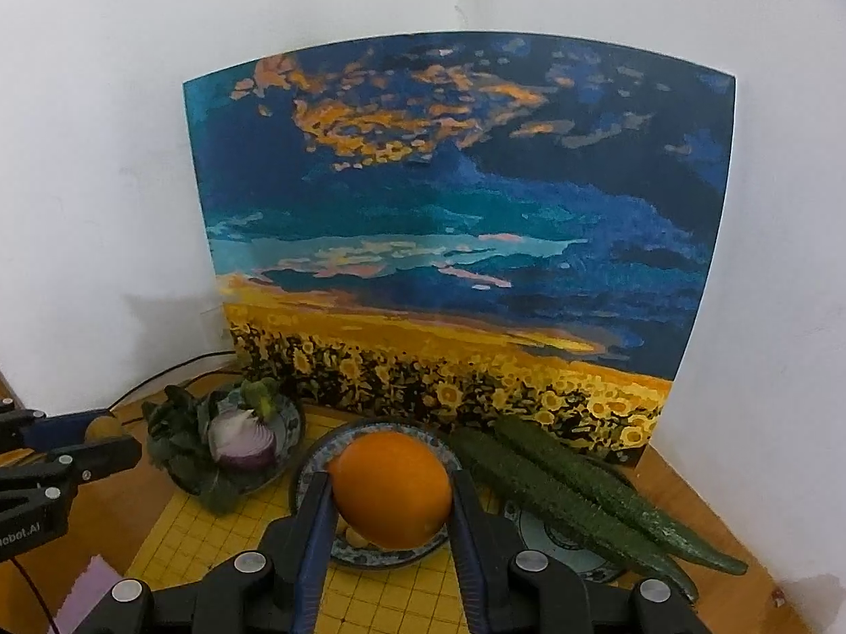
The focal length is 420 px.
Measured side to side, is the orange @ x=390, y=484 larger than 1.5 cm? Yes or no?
Yes
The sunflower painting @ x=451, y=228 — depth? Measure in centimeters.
32.1 cm or so.
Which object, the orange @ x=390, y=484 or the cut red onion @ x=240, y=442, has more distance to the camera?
The cut red onion is the more distant one.
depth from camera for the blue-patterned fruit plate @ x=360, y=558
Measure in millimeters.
The camera is 337 mm from the blue-patterned fruit plate @ x=360, y=558.
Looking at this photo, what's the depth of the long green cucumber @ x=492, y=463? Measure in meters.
It's about 0.355 m away.
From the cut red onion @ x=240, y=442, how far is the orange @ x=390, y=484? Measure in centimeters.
Around 33.1 cm, point to point.
